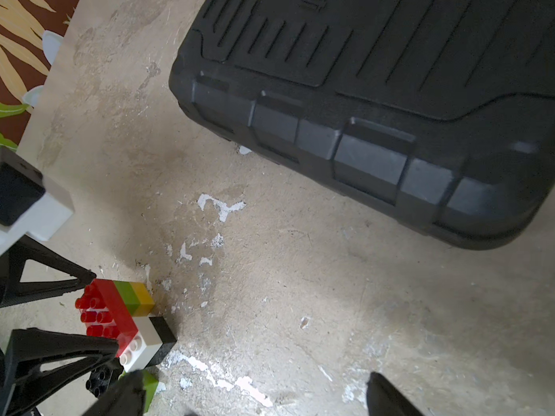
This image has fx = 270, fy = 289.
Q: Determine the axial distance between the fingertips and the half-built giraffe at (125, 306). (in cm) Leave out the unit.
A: 13.7
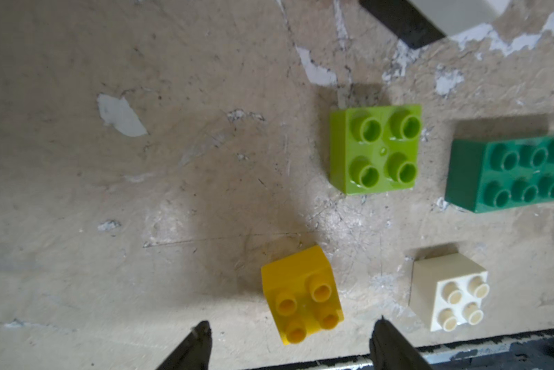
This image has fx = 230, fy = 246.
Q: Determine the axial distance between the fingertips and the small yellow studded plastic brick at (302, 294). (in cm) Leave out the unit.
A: 1.4
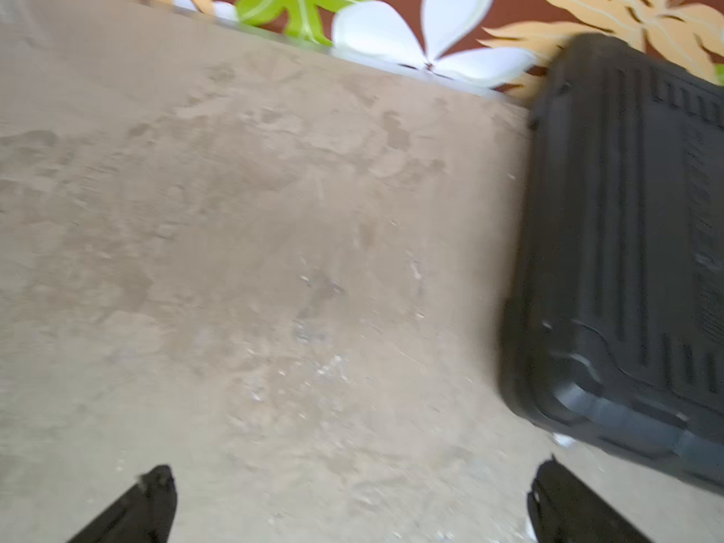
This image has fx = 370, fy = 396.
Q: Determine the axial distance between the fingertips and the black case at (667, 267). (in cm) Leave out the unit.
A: 18.8
